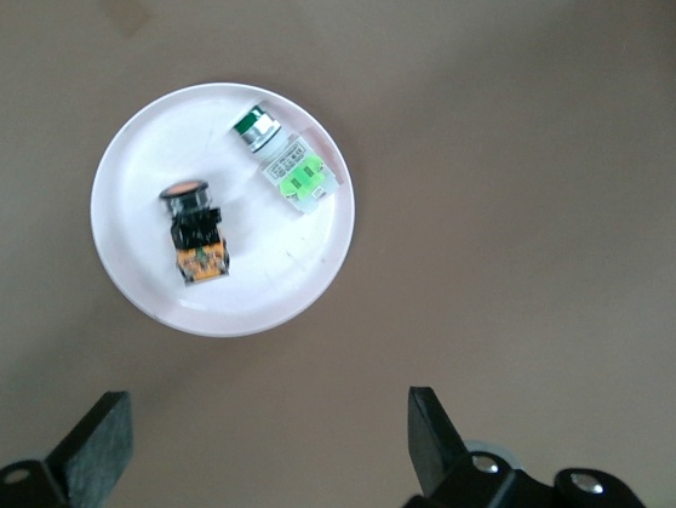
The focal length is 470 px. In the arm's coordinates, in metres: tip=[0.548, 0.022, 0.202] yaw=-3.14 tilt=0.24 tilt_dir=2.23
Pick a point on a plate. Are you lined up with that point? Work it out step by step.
Plate: pixel (262, 278)
Spot straight below the gripper: (248, 232)
Error right in the image ≈ 0.009 m
Error up in the image ≈ -0.037 m
Image right, in the arm's axes = (cos(yaw), sin(yaw)) = (cos(-3.14), sin(-3.14)) = (-1.000, -0.002)
Image up, in the arm's axes = (-sin(yaw), cos(yaw)) = (0.002, -1.000)
Move = error right × image right + error up × image up = 0.009 × (-1.000, -0.002) + (-0.037) × (0.002, -1.000) = (-0.009, 0.037) m
New position = tip + move = (0.548, 0.022) + (-0.009, 0.037) = (0.539, 0.059) m
Distance to move = √((-0.009)² + 0.037²) = 0.038 m
Lined up (within 0.02 m)? 0.038 ≥ 0.02, so no
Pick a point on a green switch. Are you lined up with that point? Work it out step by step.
Green switch: pixel (284, 159)
Spot straight below the gripper: (248, 232)
Error right in the image ≈ 0.026 m
Error up in the image ≈ 0.059 m
Image right, in the arm's axes = (cos(yaw), sin(yaw)) = (cos(-3.14), sin(-3.14)) = (-1.000, -0.002)
Image up, in the arm's axes = (-sin(yaw), cos(yaw)) = (0.002, -1.000)
Move = error right × image right + error up × image up = 0.026 × (-1.000, -0.002) + 0.059 × (0.002, -1.000) = (-0.026, -0.059) m
New position = tip + move = (0.548, 0.022) + (-0.026, -0.059) = (0.522, -0.037) m
Distance to move = √((-0.026)² + (-0.059)²) = 0.064 m
Lined up (within 0.02 m)? 0.064 ≥ 0.02, so no
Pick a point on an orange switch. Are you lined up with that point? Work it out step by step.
Orange switch: pixel (193, 232)
Spot straight below the gripper: (248, 232)
Error right in the image ≈ -0.038 m
Error up in the image ≈ 0.011 m
Image right, in the arm's axes = (cos(yaw), sin(yaw)) = (cos(-3.14), sin(-3.14)) = (-1.000, -0.002)
Image up, in the arm's axes = (-sin(yaw), cos(yaw)) = (0.002, -1.000)
Move = error right × image right + error up × image up = -0.038 × (-1.000, -0.002) + 0.011 × (0.002, -1.000) = (0.038, -0.011) m
New position = tip + move = (0.548, 0.022) + (0.038, -0.011) = (0.586, 0.011) m
Distance to move = √(0.038² + (-0.011)²) = 0.040 m
Lined up (within 0.02 m)? 0.040 ≥ 0.02, so no
